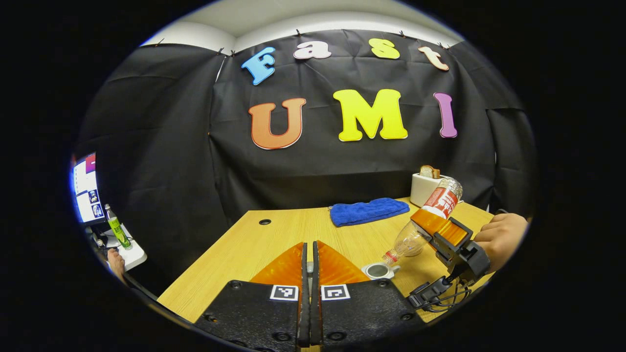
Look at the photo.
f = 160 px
**Question:** What's the camera depth reading for the teapot @ (x=379, y=270)?
**Answer:** 21.7 centimeters.

**Question:** Depth difference? pixel (x=301, y=192) vs. pixel (x=385, y=238).
**Answer:** 31.4 centimeters.

**Question:** Is pixel (x=234, y=221) or pixel (x=341, y=150) the nearer one?
**Answer:** Pixel (x=341, y=150).

**Question:** Work out how far pixel (x=236, y=210) is from the camera's viewpoint.
**Answer:** 77.5 centimeters.

**Question:** camera to pixel (x=348, y=163) distance pls
**Answer:** 66.2 centimeters.

**Question:** If I'm looking through this camera, how far away is pixel (x=223, y=226)?
**Answer:** 74.6 centimeters.

**Question:** Please estimate how far pixel (x=236, y=210) lies from the teapot @ (x=379, y=270).
**Answer:** 77.1 centimeters.

